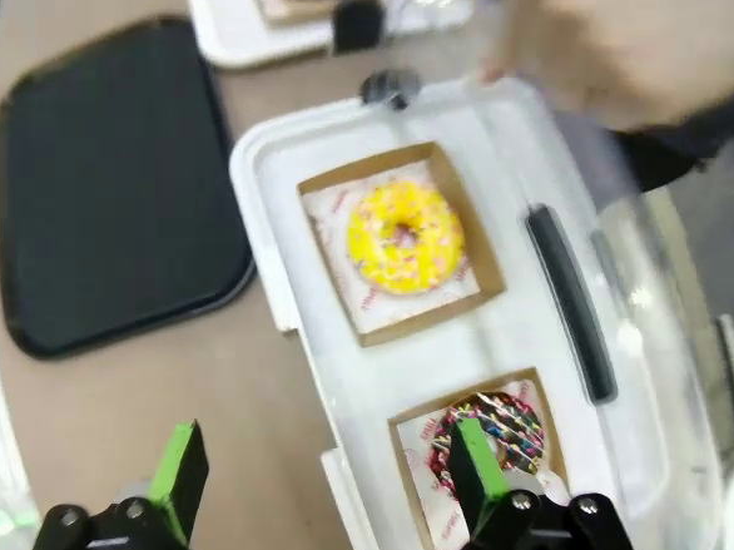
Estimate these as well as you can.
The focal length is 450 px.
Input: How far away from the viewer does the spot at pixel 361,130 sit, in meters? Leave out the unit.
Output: 0.404
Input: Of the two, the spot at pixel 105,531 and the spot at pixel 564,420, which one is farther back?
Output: spot at pixel 564,420
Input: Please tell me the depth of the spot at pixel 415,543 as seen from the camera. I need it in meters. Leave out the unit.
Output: 0.333
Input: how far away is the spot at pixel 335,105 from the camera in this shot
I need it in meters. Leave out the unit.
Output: 0.387
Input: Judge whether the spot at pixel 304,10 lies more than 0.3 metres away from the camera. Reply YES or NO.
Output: YES
